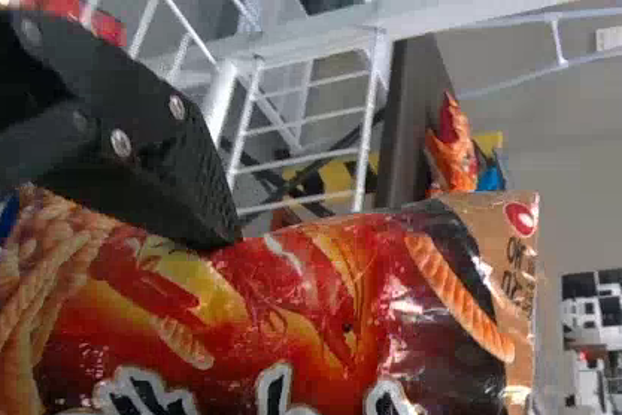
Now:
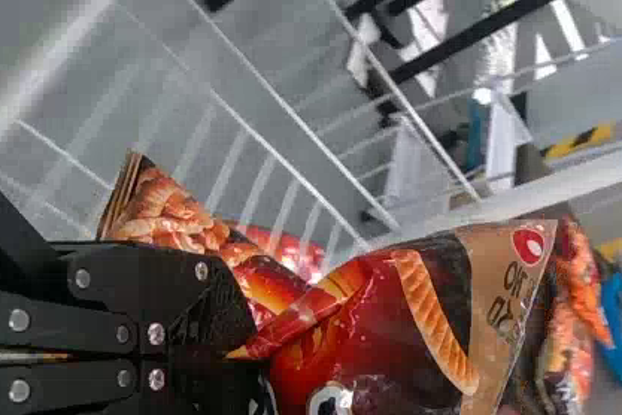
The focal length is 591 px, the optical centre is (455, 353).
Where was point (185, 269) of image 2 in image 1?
moved
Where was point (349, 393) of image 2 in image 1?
moved
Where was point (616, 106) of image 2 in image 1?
out of view
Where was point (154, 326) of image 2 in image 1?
moved
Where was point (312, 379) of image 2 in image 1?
moved
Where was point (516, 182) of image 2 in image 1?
[396, 44]
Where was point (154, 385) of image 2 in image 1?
moved
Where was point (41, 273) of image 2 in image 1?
on the gripper
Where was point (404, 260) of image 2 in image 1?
moved
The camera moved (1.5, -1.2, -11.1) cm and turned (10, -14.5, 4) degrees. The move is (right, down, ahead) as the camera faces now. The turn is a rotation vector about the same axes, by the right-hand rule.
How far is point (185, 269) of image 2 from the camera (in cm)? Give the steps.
In image 1: it moved, so can't triangulate
Depth ≈ 14.0 cm
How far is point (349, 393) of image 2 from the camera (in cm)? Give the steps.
In image 1: it moved, so can't triangulate
Depth ≈ 14.1 cm
